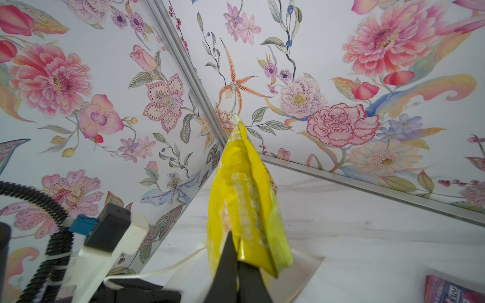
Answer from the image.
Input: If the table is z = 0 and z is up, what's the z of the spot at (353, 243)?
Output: About 0.000 m.
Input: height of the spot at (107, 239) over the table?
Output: About 0.366 m.
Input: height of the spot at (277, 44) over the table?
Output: About 0.360 m.
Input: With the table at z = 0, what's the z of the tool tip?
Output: About 0.393 m.
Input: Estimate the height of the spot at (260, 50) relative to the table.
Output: About 0.354 m.
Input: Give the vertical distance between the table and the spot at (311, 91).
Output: About 0.245 m.
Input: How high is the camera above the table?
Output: About 0.488 m.
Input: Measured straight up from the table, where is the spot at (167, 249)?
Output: About 0.000 m.
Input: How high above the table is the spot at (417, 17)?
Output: About 0.361 m.
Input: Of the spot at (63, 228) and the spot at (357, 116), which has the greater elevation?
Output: The spot at (63, 228).
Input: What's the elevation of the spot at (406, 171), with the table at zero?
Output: About 0.046 m.
